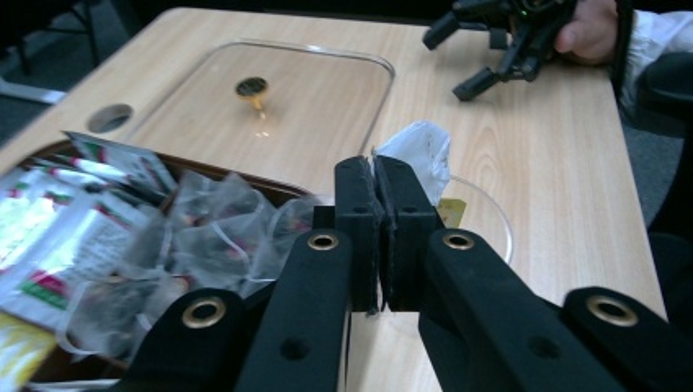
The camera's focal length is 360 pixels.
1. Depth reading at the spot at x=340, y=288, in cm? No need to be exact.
Approximately 6 cm.
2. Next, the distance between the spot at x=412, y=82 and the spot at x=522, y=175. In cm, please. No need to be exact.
Approximately 16 cm.
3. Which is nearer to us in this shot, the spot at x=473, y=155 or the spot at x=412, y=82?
The spot at x=473, y=155.
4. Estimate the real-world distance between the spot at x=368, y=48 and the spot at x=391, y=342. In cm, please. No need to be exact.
Approximately 35 cm.
